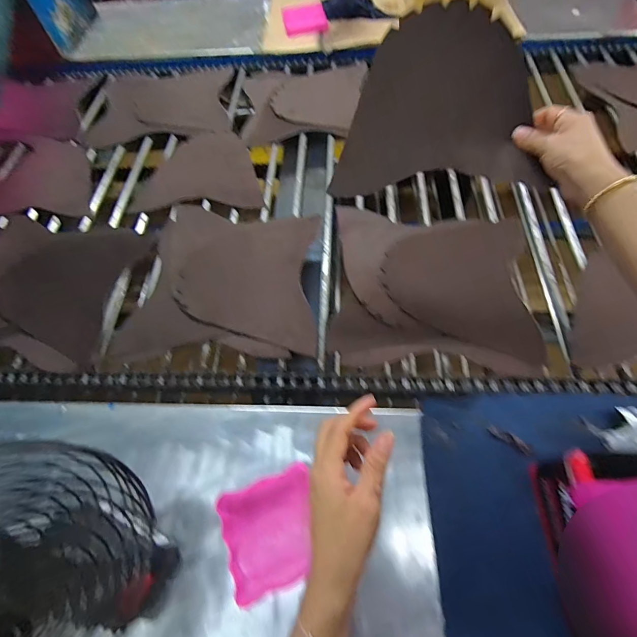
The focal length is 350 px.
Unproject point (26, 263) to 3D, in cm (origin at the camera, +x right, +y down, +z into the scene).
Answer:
(-50.4, -9.4, 61.2)

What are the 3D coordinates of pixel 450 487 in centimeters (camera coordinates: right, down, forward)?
(14.9, 19.2, 40.2)

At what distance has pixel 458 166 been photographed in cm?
43.4

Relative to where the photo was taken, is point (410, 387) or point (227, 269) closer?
point (410, 387)

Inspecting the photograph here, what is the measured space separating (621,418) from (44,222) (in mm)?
951

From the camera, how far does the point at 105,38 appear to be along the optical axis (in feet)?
3.132

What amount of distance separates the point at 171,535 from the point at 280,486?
0.412ft

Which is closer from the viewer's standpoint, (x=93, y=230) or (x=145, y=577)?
(x=145, y=577)

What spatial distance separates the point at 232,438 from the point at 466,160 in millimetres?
445

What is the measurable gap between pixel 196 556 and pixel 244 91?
2.954 ft

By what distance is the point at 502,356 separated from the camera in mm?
495

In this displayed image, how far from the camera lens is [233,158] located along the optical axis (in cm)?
71.7

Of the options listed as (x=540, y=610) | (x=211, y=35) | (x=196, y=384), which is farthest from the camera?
(x=211, y=35)

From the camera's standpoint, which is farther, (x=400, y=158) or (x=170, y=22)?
(x=170, y=22)

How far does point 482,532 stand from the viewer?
1.236ft

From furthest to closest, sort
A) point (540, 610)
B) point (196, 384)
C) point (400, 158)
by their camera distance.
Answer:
point (196, 384)
point (400, 158)
point (540, 610)

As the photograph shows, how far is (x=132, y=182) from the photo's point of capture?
2.368 ft

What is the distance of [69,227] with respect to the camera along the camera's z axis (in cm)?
67.7

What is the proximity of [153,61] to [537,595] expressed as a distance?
126.1 cm

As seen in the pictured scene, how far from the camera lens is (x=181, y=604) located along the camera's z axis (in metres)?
0.364

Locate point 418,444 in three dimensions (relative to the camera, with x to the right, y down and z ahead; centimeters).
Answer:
(12.0, 15.1, 42.5)

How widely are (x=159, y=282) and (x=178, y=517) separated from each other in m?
0.346

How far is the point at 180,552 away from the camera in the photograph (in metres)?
0.383
